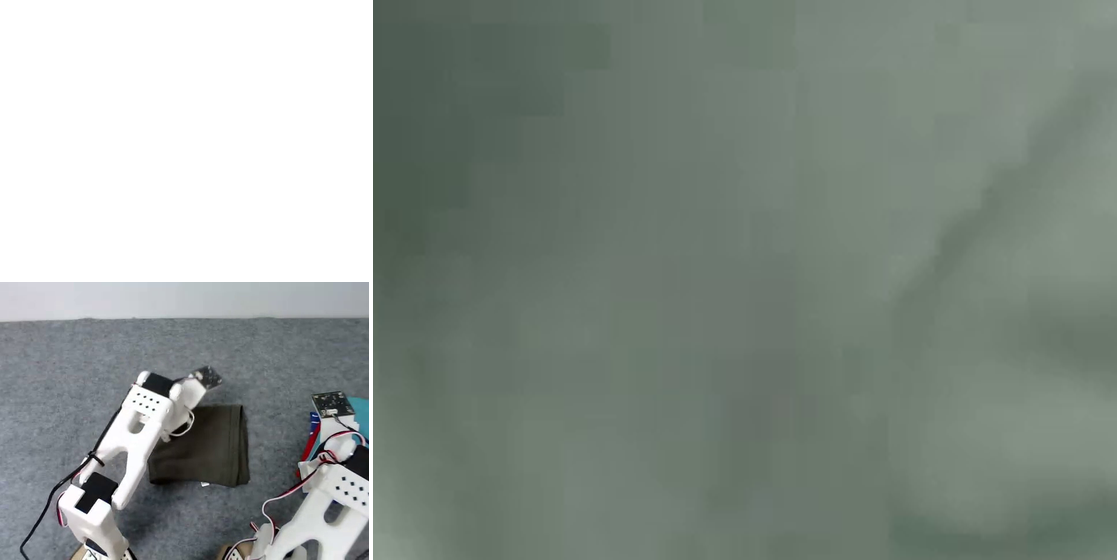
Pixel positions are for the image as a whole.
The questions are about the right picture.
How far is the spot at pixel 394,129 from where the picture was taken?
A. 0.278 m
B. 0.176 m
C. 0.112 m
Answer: B
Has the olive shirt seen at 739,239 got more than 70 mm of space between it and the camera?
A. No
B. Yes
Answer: B
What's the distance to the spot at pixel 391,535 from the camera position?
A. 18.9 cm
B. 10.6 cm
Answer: A
